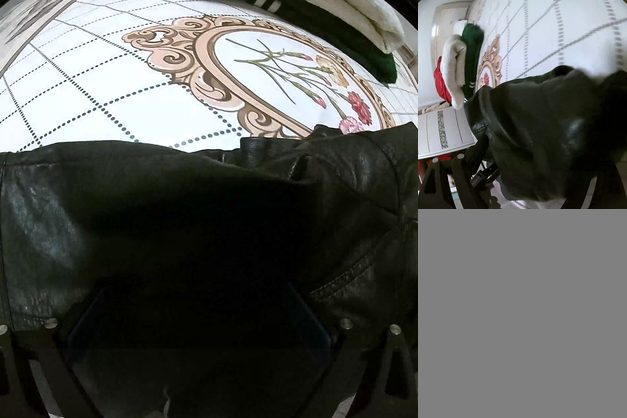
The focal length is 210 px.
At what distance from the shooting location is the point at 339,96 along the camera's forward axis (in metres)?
0.17

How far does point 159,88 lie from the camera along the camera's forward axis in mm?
142

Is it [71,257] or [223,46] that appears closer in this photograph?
[71,257]

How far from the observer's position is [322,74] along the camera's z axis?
17.7 centimetres

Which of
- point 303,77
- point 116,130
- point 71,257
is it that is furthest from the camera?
point 303,77

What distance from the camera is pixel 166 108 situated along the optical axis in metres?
0.14

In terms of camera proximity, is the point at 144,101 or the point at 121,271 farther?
the point at 144,101

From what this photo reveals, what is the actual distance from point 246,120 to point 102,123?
111 millimetres

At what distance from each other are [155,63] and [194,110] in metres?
0.07

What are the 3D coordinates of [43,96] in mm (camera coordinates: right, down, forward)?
(-154, -110, 122)

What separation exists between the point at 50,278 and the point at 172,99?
0.507ft

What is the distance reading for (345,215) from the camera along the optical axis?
116mm

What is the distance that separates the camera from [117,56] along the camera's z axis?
140 mm

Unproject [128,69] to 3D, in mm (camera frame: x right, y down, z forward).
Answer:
(-68, -125, 140)

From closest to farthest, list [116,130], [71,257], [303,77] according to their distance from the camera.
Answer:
[71,257] < [116,130] < [303,77]

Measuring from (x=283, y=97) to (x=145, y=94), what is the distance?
0.399 feet

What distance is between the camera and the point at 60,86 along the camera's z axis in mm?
127

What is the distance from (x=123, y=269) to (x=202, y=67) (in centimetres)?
17.5

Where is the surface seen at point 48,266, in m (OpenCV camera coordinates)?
(-0.099, 0.035, 0.094)

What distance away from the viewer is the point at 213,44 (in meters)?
0.16

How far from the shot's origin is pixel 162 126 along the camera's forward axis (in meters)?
0.14

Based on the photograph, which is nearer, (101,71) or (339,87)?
(101,71)

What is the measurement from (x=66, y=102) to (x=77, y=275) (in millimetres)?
143
